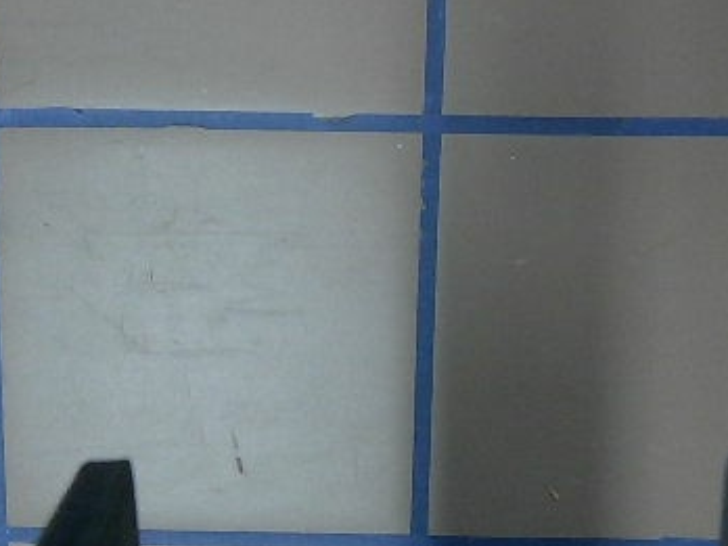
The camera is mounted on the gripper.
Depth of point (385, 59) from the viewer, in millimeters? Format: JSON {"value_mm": 501}
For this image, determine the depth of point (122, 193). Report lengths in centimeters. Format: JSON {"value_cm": 51.0}
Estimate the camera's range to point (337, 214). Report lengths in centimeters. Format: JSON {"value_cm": 51.3}
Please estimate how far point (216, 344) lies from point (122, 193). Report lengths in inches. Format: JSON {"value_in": 3.7}
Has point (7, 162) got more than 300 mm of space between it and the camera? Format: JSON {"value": true}
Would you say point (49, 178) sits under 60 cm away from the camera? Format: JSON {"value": true}
